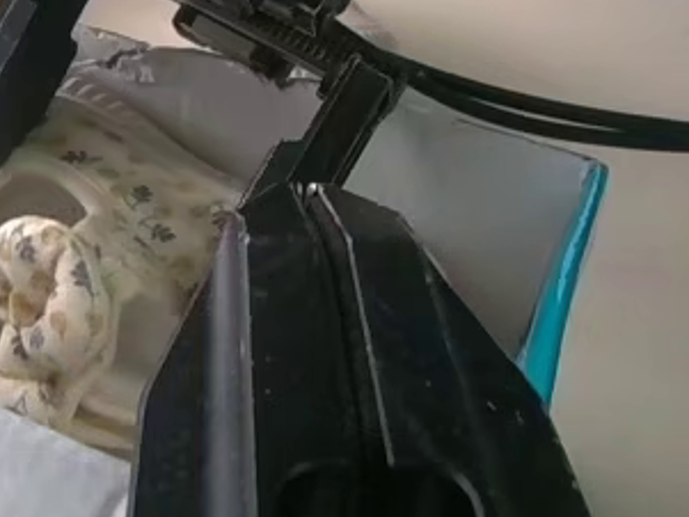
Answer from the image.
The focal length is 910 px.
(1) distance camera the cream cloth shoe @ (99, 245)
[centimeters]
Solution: 19 centimeters
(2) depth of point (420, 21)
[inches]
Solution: 19 inches
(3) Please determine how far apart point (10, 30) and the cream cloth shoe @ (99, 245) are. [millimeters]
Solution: 54 millimeters
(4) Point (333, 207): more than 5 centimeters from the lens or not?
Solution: Yes
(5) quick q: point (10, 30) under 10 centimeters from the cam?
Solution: No
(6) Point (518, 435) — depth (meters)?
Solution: 0.07 meters
